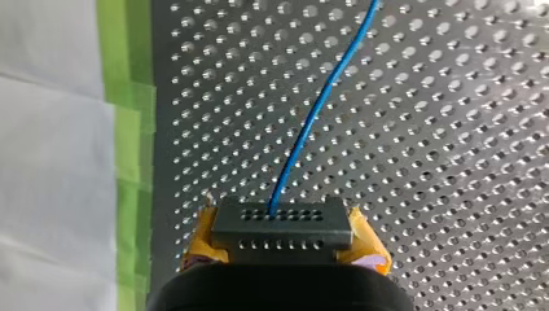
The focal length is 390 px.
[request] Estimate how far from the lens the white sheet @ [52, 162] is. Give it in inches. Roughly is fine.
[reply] 17 inches
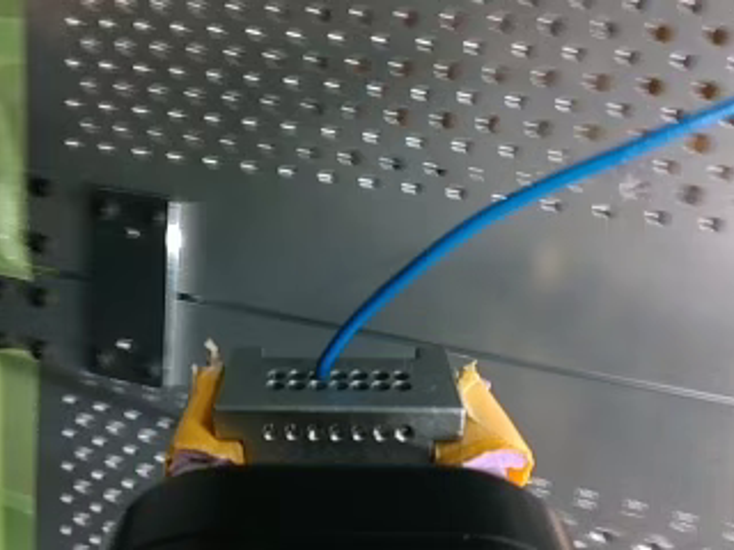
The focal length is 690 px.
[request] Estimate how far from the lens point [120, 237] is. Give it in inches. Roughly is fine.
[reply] 14 inches
